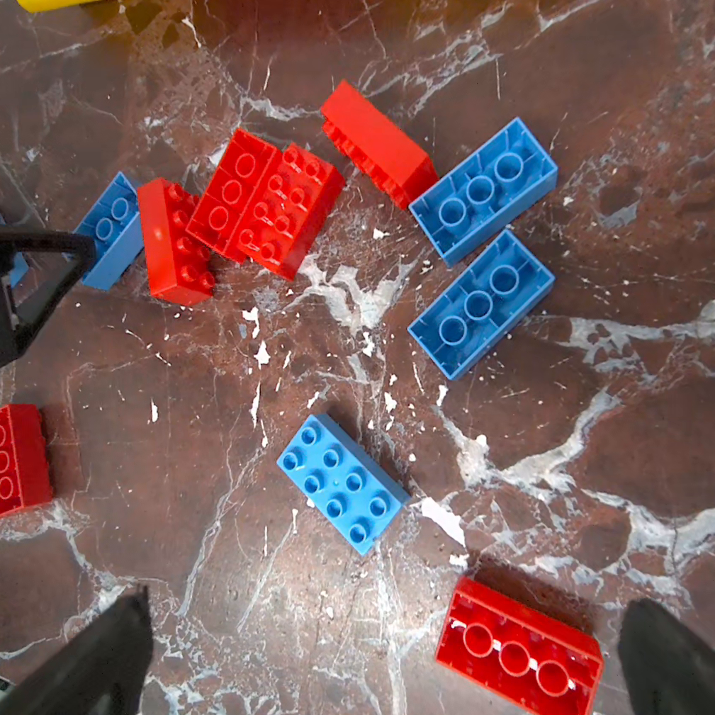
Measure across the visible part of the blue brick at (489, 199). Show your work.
Physical size ~ 3.7 cm
Edge pixels: (461, 163), (508, 223)
Apparent size = sqrt((508 - 461)**2 + (223 - 163)**2) = 76 px
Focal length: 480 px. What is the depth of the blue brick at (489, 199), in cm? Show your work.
Depth = focal length * physical size / apparent size = 480 * 3.7 / 76 = 23.4 cm
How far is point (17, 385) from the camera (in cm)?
34.3
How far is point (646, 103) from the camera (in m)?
0.231
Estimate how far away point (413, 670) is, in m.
0.239
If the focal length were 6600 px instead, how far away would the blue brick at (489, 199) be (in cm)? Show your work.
Depth = focal length * physical size / apparent size = 6600 * 3.7 / 76 = 321.3 cm
